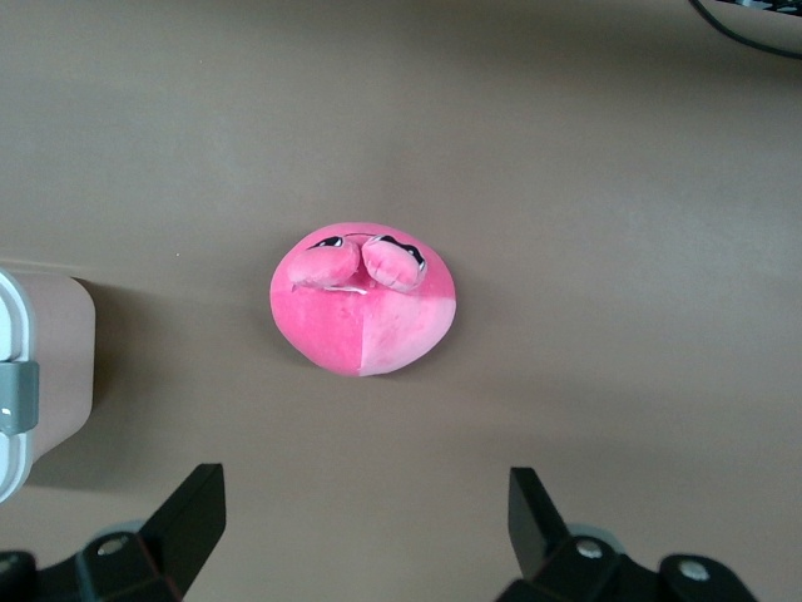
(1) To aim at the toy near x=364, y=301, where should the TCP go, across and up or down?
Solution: About 2.2 cm to the left and 3.0 cm up.
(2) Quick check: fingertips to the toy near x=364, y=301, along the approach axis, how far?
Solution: About 27.2 cm.
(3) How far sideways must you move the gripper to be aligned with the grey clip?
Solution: 31.4 cm to the left.
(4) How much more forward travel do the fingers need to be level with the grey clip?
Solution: Roughly 24.5 cm ahead of the tips.
